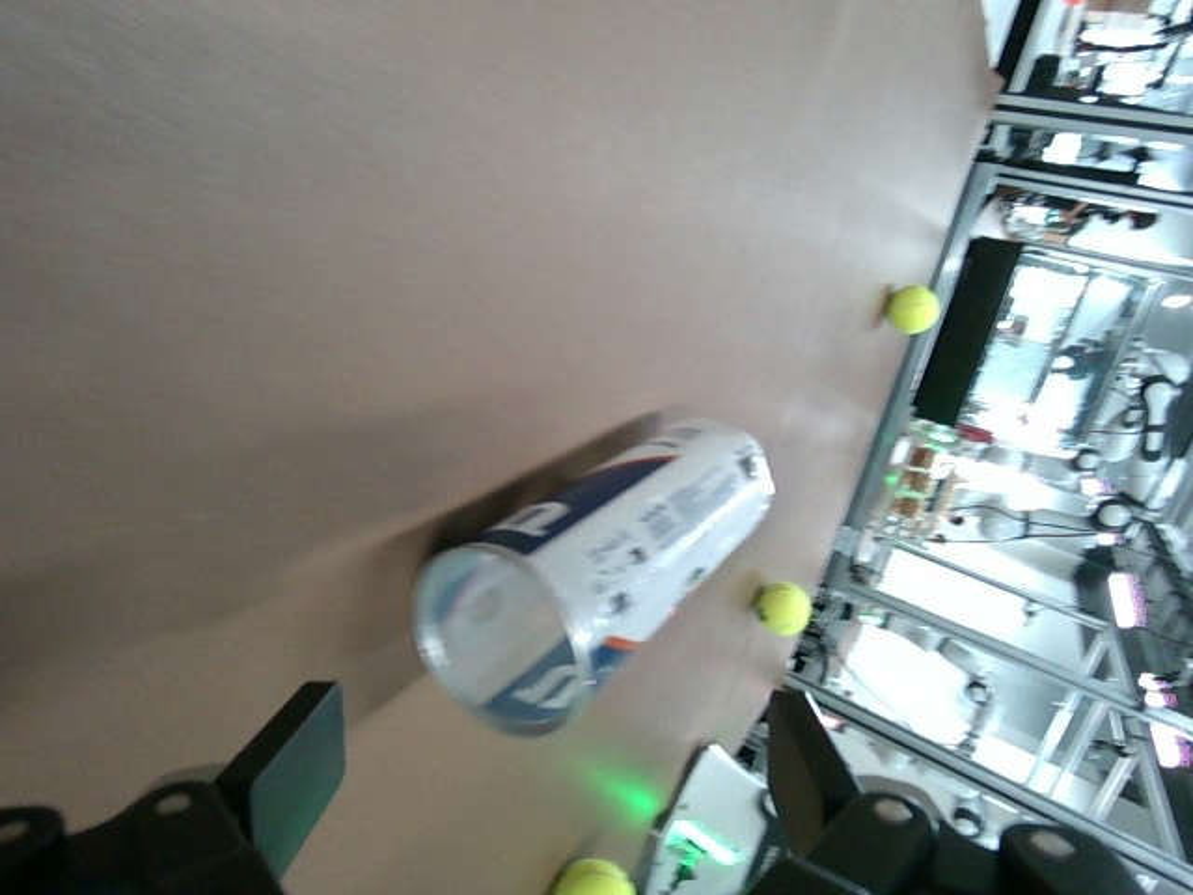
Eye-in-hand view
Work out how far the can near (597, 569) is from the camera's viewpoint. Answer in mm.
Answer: 261 mm
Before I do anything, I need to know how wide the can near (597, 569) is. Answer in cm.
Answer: 7.1 cm
